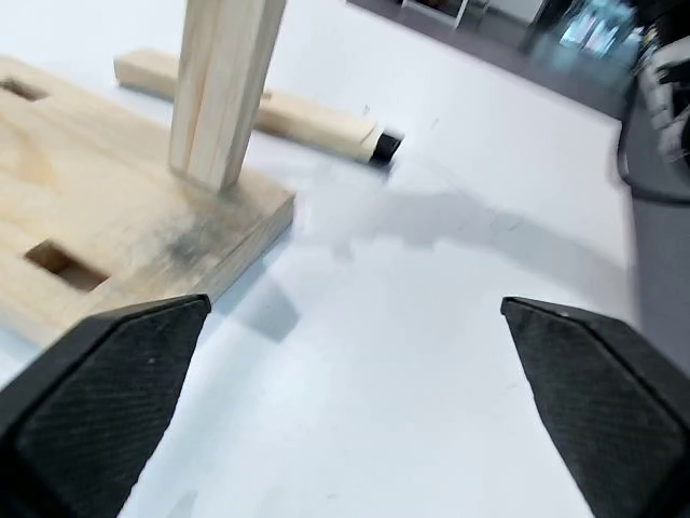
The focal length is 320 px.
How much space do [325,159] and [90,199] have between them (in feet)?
0.573

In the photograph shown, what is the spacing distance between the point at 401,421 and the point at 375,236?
12.9 centimetres

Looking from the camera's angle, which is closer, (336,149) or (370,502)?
(370,502)

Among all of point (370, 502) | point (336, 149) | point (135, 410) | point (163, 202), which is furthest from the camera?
point (336, 149)

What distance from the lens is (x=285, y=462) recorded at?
137mm

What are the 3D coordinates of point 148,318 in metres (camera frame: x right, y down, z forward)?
(-0.044, 0.008, 0.071)

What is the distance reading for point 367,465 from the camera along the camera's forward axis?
14.4cm

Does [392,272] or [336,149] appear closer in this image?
[392,272]

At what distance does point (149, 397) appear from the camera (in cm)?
7.1

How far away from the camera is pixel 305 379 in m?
0.161

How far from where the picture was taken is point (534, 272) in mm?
258

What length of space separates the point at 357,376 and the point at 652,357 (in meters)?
0.128

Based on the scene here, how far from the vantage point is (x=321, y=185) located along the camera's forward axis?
262 millimetres

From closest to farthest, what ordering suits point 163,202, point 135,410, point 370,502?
point 135,410 < point 370,502 < point 163,202

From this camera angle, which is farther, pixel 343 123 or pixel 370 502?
pixel 343 123

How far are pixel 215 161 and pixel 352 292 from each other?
11.1 centimetres

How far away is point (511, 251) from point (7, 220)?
0.314 metres

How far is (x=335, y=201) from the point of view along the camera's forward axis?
0.254 m

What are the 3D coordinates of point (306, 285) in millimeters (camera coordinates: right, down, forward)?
(-27, 3, 197)

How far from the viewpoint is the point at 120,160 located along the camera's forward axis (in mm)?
195

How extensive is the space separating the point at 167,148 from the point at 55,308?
126mm

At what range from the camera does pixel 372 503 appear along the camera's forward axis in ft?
0.447

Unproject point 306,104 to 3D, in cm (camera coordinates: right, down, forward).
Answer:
(-4.1, -16.2, 29.8)
